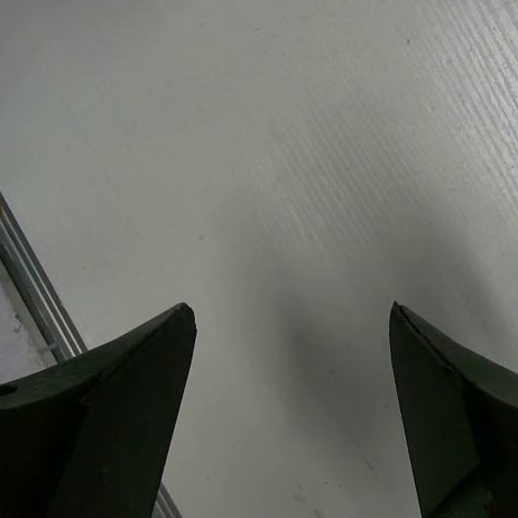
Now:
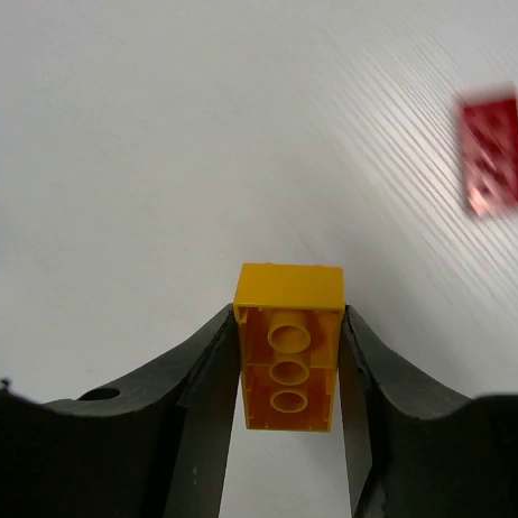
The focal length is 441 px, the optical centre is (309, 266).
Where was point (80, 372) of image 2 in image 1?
[190, 238]
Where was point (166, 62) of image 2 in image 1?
out of view
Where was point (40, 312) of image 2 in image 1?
[148, 157]
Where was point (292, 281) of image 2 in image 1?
moved
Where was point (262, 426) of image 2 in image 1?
moved
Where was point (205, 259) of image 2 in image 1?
[385, 95]
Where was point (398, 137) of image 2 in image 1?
out of view
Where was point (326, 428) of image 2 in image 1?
moved
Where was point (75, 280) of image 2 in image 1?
[197, 118]
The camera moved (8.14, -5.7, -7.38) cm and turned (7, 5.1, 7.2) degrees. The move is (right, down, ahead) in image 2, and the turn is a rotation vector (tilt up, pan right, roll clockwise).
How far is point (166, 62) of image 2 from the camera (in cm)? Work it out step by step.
Match in image 1: out of view, so can't triangulate
Depth: about 30.1 cm
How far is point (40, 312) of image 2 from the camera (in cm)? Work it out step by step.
Match in image 1: (148, 157)
Lens distortion: small
Without the rotation = (148, 157) rotated by (-7, -5.1, -7.2) degrees = (96, 233)
Parallax in y = 233 - 312 = -79 px
Pixels from centre = 233 - 266 = -33 px
Depth = (focal length * move down - pixels from centre * move ahead) / parallax = (441 * (-5.7) - (-33) * (-7.38)) / (-79) = (-2513.7 - 243.54) / (-79) = -2757.24 / (-79) = 34.9 cm
